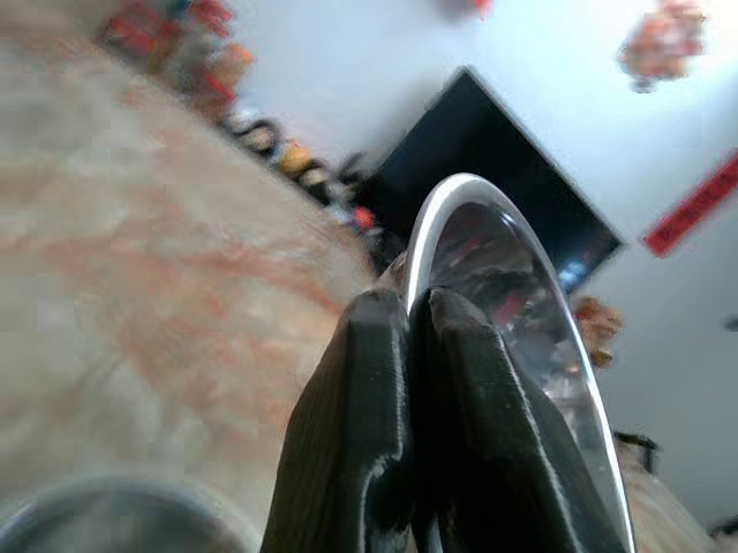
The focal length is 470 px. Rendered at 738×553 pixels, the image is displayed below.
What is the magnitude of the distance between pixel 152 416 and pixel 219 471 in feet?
0.156

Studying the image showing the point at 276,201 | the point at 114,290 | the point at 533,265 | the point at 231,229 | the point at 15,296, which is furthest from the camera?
the point at 276,201

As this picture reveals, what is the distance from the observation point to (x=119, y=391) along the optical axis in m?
0.253

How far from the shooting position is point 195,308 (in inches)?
14.27

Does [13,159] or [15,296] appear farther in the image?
[13,159]

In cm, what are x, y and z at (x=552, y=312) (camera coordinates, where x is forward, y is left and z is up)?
(20.4, -7.8, -1.4)

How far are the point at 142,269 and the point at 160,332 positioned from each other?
67 millimetres

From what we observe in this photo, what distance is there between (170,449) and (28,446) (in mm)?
65

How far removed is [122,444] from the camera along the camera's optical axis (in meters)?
0.229

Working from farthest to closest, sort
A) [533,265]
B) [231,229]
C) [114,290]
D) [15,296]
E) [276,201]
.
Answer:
[276,201]
[231,229]
[114,290]
[15,296]
[533,265]

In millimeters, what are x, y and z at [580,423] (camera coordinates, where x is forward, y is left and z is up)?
(207, -92, -64)

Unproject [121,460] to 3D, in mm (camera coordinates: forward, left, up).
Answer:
(220, 119, -85)

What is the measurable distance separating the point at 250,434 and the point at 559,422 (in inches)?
10.54

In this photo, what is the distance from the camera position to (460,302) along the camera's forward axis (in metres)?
0.090

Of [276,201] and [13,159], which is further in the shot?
[276,201]

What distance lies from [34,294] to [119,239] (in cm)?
10.5

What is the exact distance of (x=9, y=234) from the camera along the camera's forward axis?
11.24 inches

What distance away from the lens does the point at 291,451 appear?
67 millimetres

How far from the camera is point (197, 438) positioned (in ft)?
0.871

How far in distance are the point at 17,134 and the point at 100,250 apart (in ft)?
0.447

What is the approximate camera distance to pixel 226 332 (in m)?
0.367

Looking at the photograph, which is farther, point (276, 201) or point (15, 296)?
point (276, 201)

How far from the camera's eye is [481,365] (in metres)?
0.067
